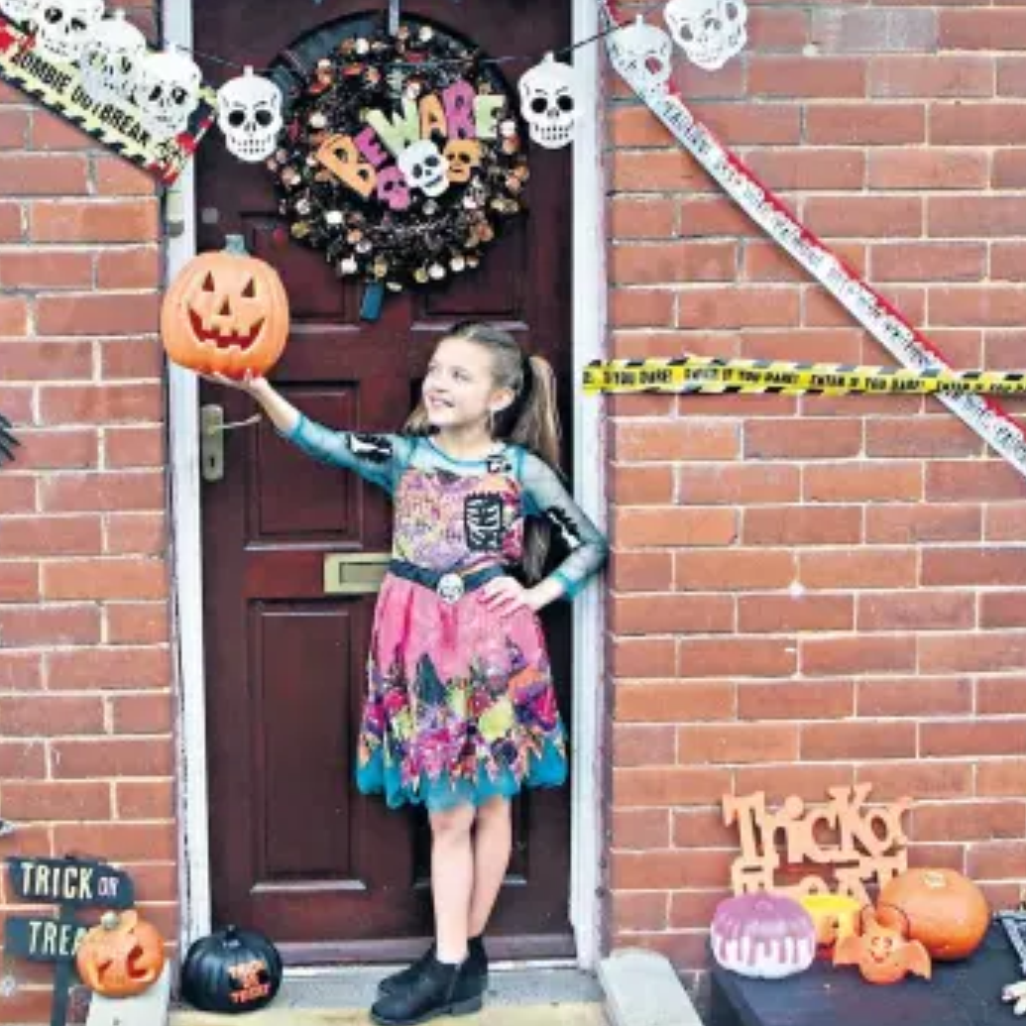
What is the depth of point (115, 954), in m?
4.051
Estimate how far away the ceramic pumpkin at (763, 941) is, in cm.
407.0
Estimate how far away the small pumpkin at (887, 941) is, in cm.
402.3
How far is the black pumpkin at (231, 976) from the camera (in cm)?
413.7
